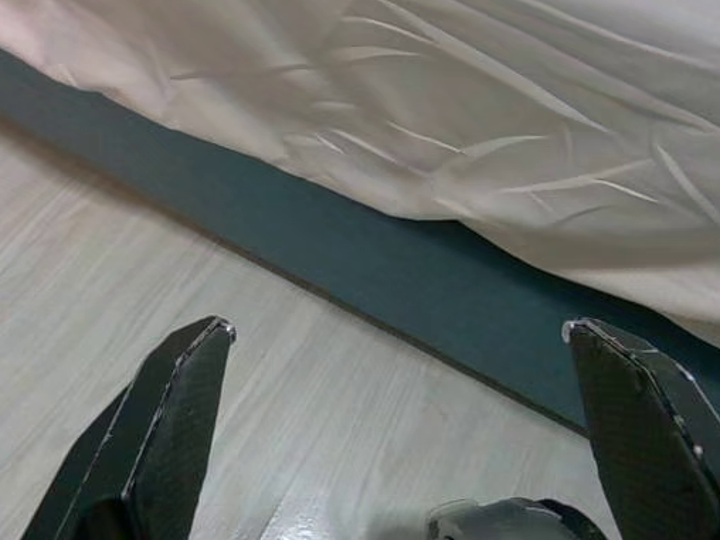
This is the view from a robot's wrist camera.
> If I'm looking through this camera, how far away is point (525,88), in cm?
Roughly 27.3 centimeters from the viewpoint.
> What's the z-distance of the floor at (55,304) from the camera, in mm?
The depth is 610 millimeters.
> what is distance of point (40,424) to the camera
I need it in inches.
That's 21.3 inches.
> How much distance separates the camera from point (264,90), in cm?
The depth is 36.4 centimeters.
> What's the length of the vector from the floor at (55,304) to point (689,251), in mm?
Around 587 millimeters, point to point.
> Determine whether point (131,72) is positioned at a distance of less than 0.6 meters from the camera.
Yes
